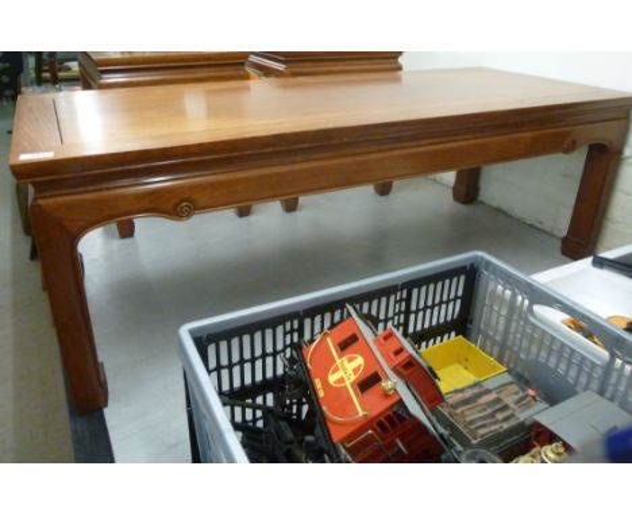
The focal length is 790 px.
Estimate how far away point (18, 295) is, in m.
1.580
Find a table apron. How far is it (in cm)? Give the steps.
Location: (299, 176)
Endpoints: (43, 208), (623, 131)
Apparent size = sqrt((623 - 43)^2 + (208 - 131)^2) = 585 px
Real size ≈ 87.8 cm
Distance from the camera = focal length * real size / apparent size = 790 * 87.8 / 585 = 118.6 cm
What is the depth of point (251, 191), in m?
1.181
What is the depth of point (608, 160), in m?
1.602
